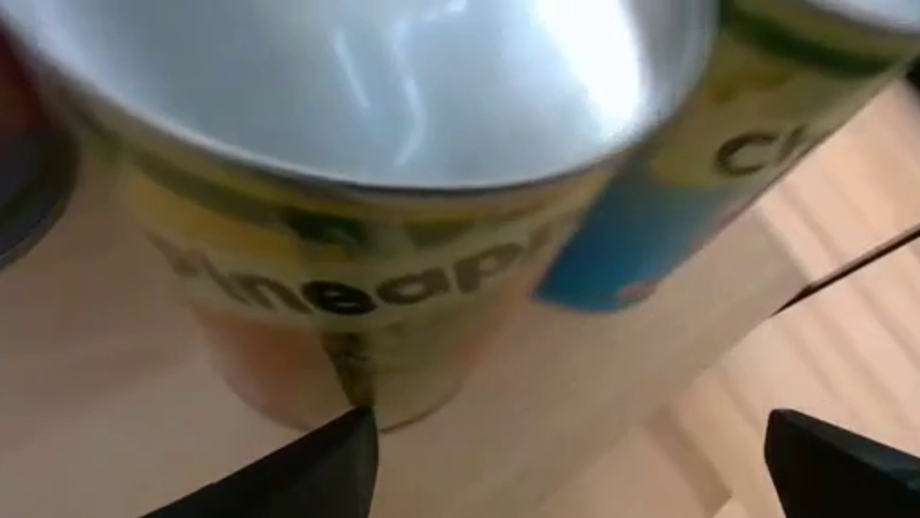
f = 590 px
Query: Compute the left/right, up/down and forward/back components of the move to the dark-lidded can seen at (26,198), in the hand frame. Use a full sentence.
Result: Relative to the gripper's fingertips, the dark-lidded can seen at (26,198) is positioned 11.7 cm left, 3.9 cm up and 3.0 cm forward.
